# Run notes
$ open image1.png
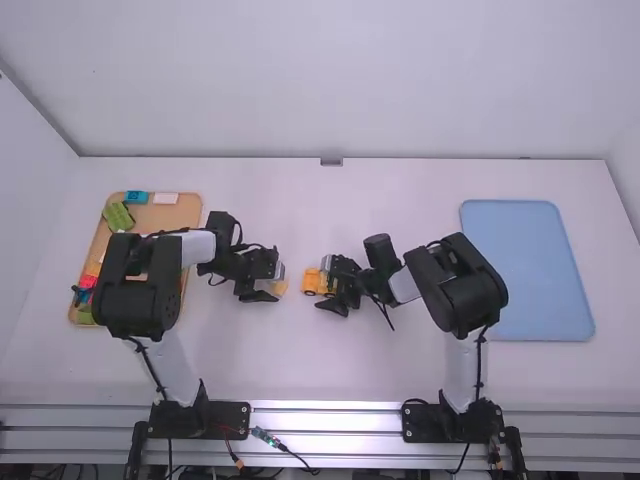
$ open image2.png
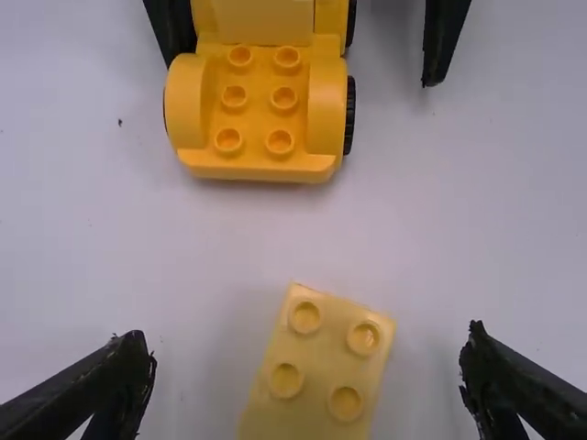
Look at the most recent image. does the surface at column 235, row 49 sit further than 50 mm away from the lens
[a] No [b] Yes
b
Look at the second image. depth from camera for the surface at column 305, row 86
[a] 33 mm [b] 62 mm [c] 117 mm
c
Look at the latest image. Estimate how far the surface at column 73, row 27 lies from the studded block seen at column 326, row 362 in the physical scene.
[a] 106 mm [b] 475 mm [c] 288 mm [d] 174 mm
d
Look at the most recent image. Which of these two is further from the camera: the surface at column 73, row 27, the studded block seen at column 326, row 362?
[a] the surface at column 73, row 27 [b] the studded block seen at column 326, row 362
a
